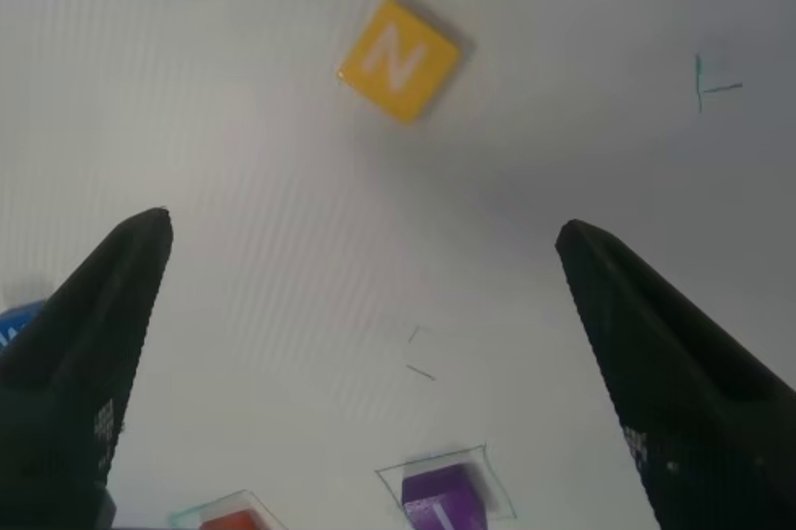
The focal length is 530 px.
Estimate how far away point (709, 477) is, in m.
0.08
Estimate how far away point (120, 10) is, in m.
0.19
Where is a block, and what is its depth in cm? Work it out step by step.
Location: (401, 60)
Endpoints: (361, 35), (438, 90)
Apparent span = √((438 − 361)² + (90 − 35)²) = 95 px
Real span ≈ 3.0 cm
Distance = focal length × real span / apparent span = 530 × 3.0 / 95 = 16.7 cm
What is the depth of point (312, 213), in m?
0.21
